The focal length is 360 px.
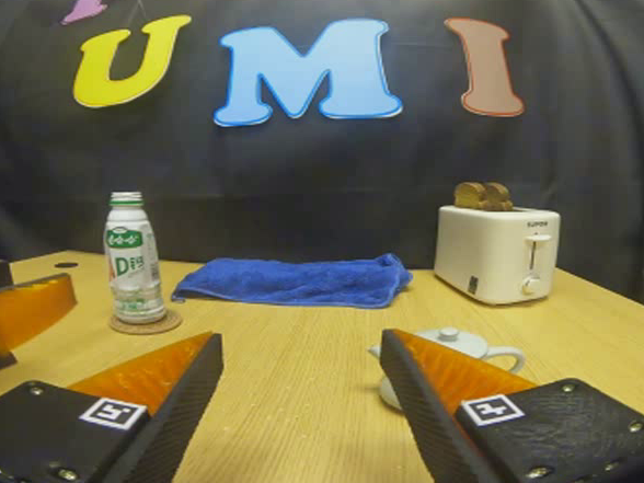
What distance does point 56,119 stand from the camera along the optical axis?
2.146 feet

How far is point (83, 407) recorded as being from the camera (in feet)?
0.211

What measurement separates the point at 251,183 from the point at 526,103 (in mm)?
615

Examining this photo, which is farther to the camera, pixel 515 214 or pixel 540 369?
pixel 515 214

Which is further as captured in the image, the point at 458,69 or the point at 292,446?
the point at 458,69

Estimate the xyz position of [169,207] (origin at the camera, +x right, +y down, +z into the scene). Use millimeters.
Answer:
(-327, -79, 689)

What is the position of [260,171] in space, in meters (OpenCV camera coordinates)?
(-0.120, -0.156, 0.659)

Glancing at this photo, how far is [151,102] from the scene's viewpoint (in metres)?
0.652

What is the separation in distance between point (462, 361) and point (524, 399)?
0.039m

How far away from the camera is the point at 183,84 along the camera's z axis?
0.645 m

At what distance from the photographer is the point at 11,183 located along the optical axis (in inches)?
26.63

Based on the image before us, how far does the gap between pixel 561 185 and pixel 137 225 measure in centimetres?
76.8

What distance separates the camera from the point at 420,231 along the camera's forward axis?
2.156 ft

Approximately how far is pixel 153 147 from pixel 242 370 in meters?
0.602

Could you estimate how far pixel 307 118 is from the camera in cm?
63.3

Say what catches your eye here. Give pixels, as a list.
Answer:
- teapot (469, 345)

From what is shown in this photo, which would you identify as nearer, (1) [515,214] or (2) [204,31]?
(1) [515,214]

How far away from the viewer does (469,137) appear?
61.2 cm
